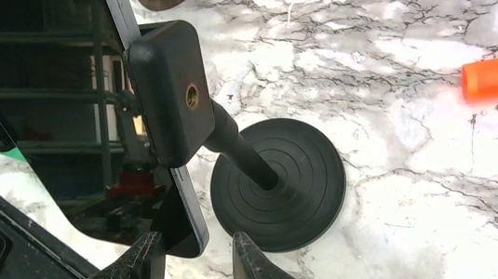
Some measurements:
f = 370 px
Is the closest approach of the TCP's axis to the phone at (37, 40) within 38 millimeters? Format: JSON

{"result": false}

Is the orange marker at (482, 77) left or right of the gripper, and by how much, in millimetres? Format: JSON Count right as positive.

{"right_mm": 191}

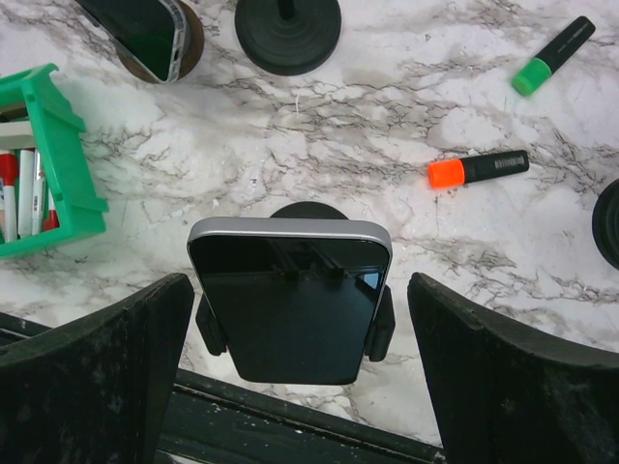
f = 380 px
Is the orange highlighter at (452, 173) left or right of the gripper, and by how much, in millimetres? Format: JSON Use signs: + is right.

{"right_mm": 150}

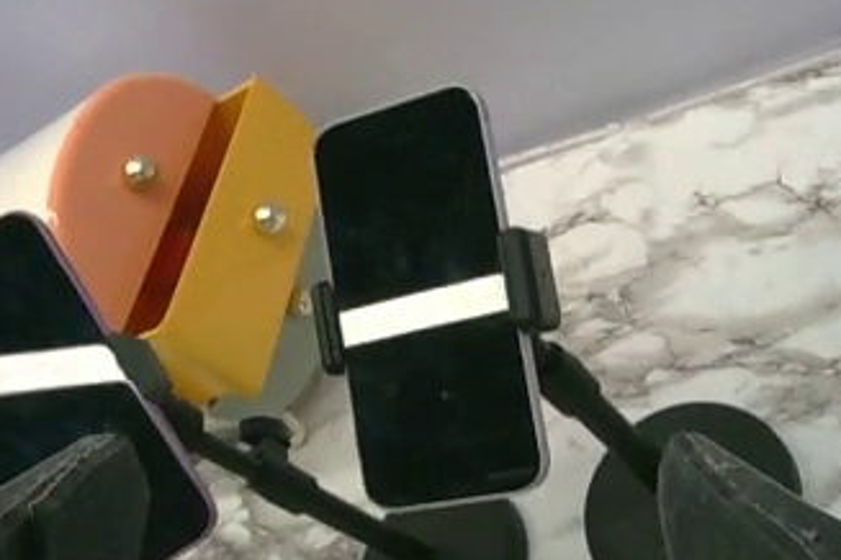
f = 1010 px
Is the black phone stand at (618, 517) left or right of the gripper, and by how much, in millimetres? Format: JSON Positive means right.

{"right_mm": 101}

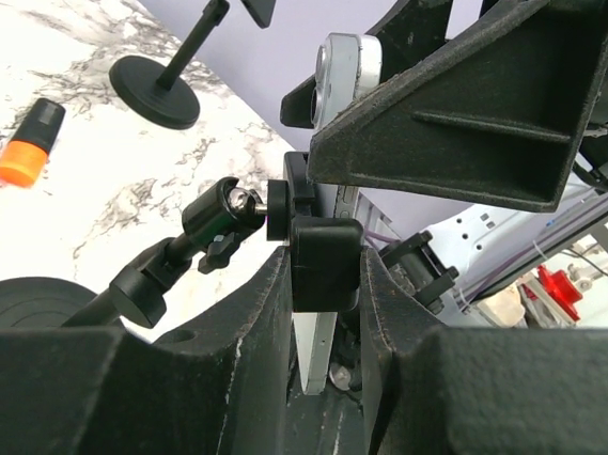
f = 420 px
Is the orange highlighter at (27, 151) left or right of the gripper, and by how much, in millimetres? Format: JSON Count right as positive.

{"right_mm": -247}

